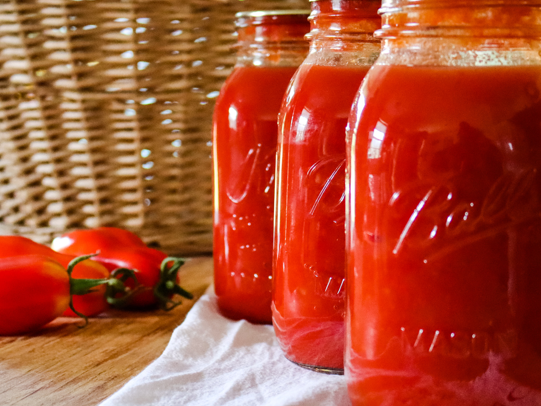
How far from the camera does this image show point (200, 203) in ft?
3.61

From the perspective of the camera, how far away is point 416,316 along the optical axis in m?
0.50

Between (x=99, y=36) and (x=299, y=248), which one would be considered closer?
(x=299, y=248)

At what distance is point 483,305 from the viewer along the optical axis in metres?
0.49

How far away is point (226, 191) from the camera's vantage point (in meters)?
0.78

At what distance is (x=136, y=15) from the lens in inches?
37.9

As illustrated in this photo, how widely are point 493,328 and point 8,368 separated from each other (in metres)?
0.39

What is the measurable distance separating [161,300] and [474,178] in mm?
454

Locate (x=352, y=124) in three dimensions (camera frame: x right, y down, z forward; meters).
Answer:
(0.05, -0.05, 0.53)

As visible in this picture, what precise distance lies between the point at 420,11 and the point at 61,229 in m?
0.67

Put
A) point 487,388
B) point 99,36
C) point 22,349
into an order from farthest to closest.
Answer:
point 99,36, point 22,349, point 487,388

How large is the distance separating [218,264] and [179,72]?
11.6 inches

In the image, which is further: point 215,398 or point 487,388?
point 215,398

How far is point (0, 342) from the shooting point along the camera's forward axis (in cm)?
76

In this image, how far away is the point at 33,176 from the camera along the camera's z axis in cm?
106

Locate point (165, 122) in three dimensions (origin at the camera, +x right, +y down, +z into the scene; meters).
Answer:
(-0.12, -0.09, 1.03)

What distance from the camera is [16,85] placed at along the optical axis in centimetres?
102

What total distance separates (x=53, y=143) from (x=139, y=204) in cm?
12

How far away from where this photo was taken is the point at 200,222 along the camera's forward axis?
3.65ft

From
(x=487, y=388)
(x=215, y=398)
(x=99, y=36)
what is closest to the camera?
(x=487, y=388)

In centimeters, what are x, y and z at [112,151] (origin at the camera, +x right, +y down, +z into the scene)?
(-19, -6, 103)

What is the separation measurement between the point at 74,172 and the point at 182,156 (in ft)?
0.42

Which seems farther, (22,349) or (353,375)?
(22,349)
